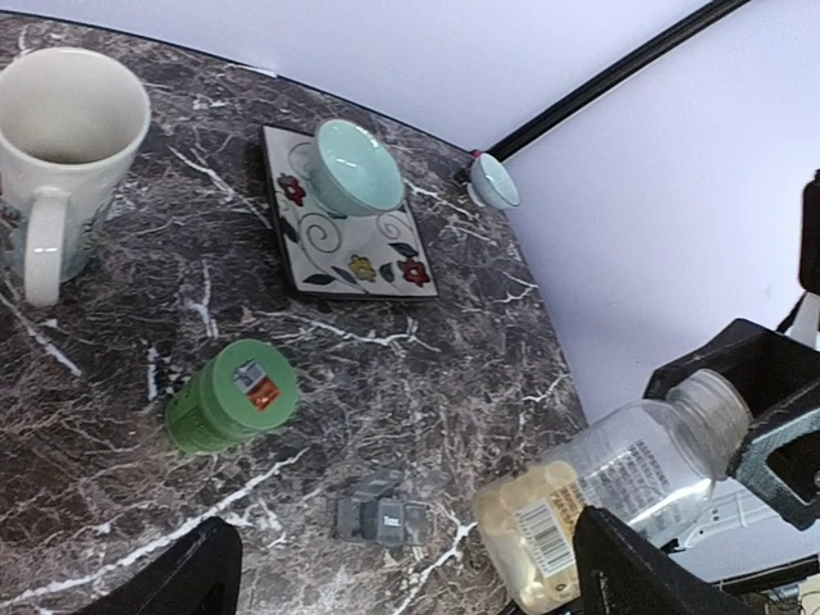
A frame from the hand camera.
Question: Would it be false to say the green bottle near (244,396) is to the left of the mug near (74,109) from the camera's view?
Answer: Yes.

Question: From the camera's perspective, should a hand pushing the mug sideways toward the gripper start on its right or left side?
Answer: Left.

